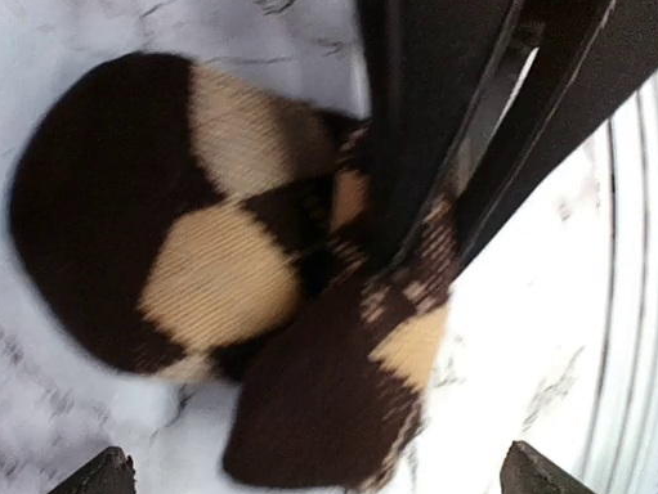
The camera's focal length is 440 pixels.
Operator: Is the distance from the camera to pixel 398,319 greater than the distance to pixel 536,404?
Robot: No
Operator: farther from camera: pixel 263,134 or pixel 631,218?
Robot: Pixel 631,218
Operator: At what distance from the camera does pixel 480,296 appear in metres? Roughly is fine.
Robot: Approximately 0.13 metres
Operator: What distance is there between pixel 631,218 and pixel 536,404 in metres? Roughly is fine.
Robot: Approximately 0.09 metres
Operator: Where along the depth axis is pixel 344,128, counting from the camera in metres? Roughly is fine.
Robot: Approximately 0.11 metres
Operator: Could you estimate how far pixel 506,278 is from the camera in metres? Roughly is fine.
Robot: Approximately 0.13 metres
